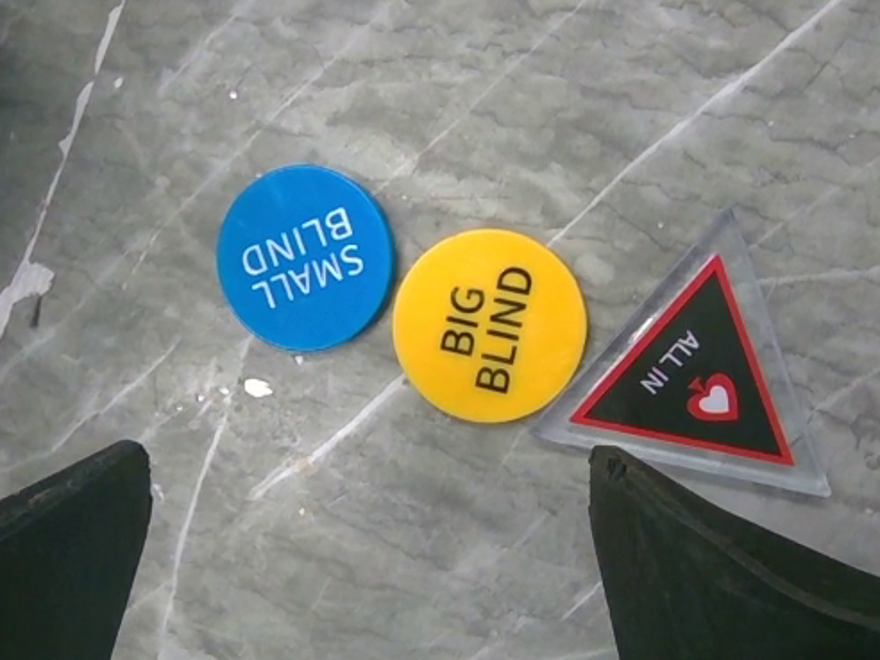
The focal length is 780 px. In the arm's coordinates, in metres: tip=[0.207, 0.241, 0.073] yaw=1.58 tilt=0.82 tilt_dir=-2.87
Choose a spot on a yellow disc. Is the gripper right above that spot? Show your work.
Yellow disc: pixel (489, 317)
Where the gripper would land: (433, 414)
Gap right in the picture: about 0.014 m
Gap up in the picture: about 0.026 m
Picture right, in the arm's axes = (cos(yaw), sin(yaw)) = (cos(1.58), sin(1.58)) = (-0.009, 1.000)
Picture up, in the arm's axes = (-sin(yaw), cos(yaw)) = (-1.000, -0.009)
Move = gap right * picture right + gap up * picture up = 0.014 * (-0.009, 1.000) + 0.026 * (-1.000, -0.009) = (-0.026, 0.014) m
Goal = tip + move = (0.207, 0.241) + (-0.026, 0.014) = (0.181, 0.255) m
Length of the move = sqrt((-0.026)^2 + 0.014^2) = 0.030 m
Lined up (within 0.02 m)? 0.030 >= 0.02, so no
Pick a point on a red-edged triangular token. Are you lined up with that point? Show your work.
Red-edged triangular token: pixel (684, 397)
Where the gripper would land: (433, 414)
Gap right in the picture: about 0.062 m
Gap up in the picture: about 0.006 m
Picture right, in the arm's axes = (cos(yaw), sin(yaw)) = (cos(1.58), sin(1.58)) = (-0.009, 1.000)
Picture up, in the arm's axes = (-sin(yaw), cos(yaw)) = (-1.000, -0.009)
Move = gap right * picture right + gap up * picture up = 0.062 * (-0.009, 1.000) + 0.006 * (-1.000, -0.009) = (-0.007, 0.062) m
Goal = tip + move = (0.207, 0.241) + (-0.007, 0.062) = (0.200, 0.303) m
Length of the move = sqrt((-0.007)^2 + 0.062^2) = 0.062 m
Lined up (within 0.02 m)? 0.062 >= 0.02, so no
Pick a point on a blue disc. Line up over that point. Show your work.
Blue disc: pixel (304, 240)
Where the gripper would land: (433, 414)
Gap right in the picture: about -0.035 m
Gap up in the picture: about 0.046 m
Picture right, in the arm's axes = (cos(yaw), sin(yaw)) = (cos(1.58), sin(1.58)) = (-0.009, 1.000)
Picture up, in the arm's axes = (-sin(yaw), cos(yaw)) = (-1.000, -0.009)
Move = gap right * picture right + gap up * picture up = -0.035 * (-0.009, 1.000) + 0.046 * (-1.000, -0.009) = (-0.046, -0.035) m
Goal = tip + move = (0.207, 0.241) + (-0.046, -0.035) = (0.161, 0.206) m
Length of the move = sqrt((-0.046)^2 + (-0.035)^2) = 0.058 m
Lined up already (within 0.02 m)? 0.058 >= 0.02, so no
